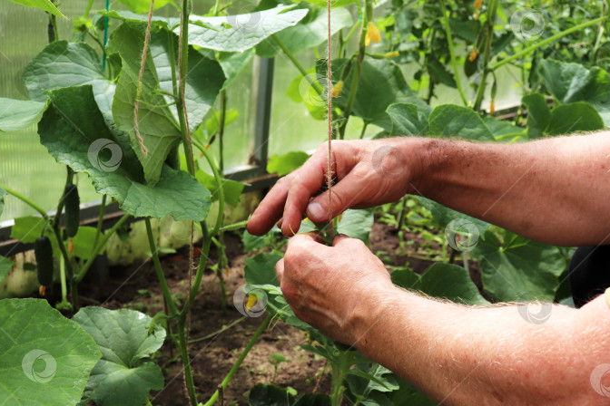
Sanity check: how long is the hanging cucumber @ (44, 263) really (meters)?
0.08 m.

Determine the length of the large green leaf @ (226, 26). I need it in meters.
0.23 m.

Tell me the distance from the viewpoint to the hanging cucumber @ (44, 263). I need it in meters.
1.38 m.

